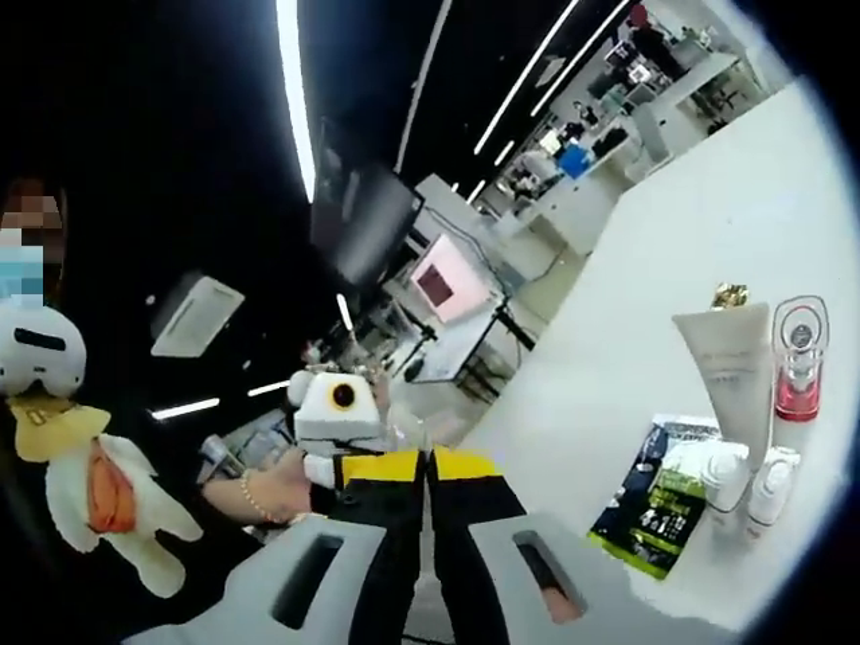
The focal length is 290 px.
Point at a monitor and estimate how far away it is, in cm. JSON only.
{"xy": [446, 281], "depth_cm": 86.6}
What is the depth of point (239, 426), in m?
4.98
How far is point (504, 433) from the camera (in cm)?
51.2
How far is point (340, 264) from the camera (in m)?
1.06
